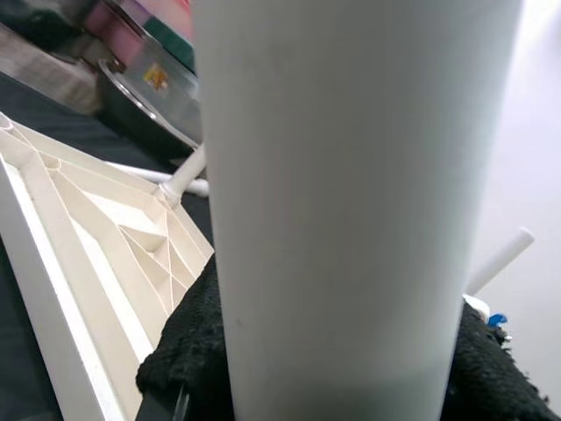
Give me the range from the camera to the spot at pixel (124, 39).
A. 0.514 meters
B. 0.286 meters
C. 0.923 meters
C.
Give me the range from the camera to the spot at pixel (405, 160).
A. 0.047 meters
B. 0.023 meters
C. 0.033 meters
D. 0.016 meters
A.
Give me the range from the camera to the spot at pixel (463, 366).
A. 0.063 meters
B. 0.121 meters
A.
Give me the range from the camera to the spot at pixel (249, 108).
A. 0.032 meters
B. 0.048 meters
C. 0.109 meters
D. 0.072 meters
B.
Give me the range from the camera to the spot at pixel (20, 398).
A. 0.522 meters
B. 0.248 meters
B.
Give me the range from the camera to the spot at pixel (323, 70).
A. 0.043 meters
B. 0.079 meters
A.
